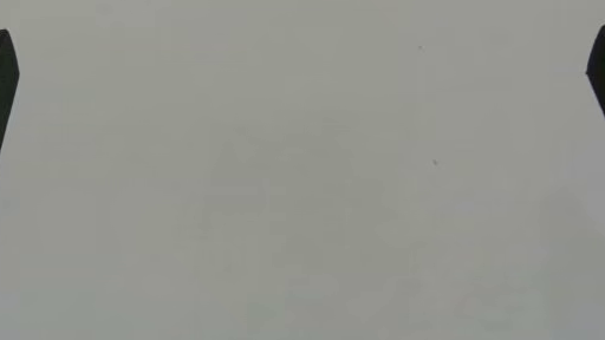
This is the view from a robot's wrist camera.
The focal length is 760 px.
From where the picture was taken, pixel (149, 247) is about 14 in away.
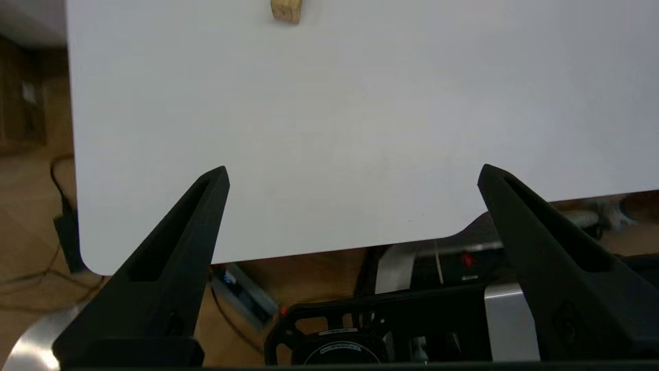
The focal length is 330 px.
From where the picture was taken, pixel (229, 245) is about 14 in away.
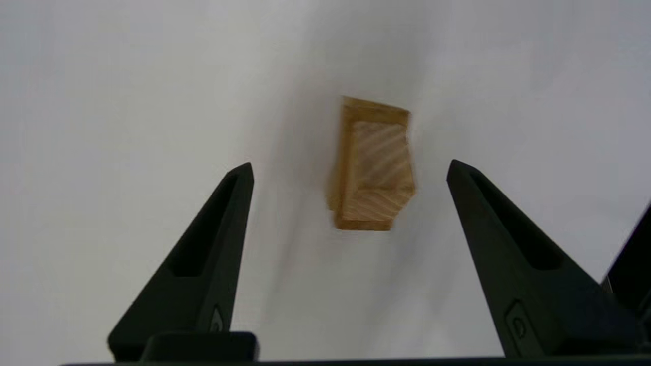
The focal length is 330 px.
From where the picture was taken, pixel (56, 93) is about 7 in away.
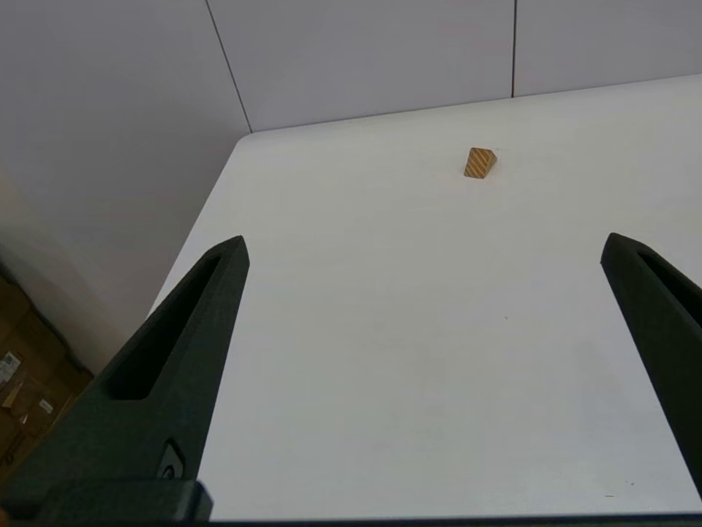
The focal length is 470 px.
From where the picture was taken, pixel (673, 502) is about 10 in away.
